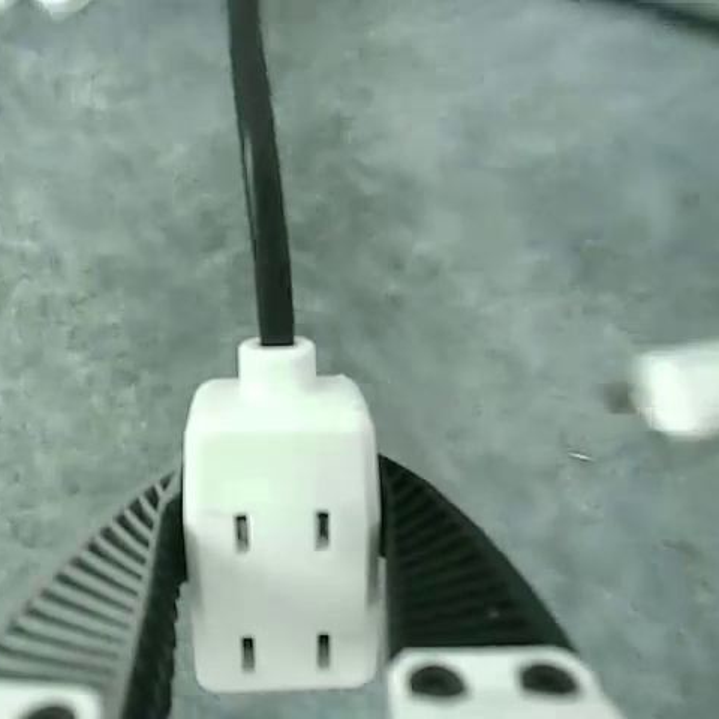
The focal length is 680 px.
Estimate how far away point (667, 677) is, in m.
0.17
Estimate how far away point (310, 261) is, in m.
0.15
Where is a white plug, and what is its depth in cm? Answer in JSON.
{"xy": [280, 471], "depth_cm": 9.1}
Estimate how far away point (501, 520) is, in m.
0.16
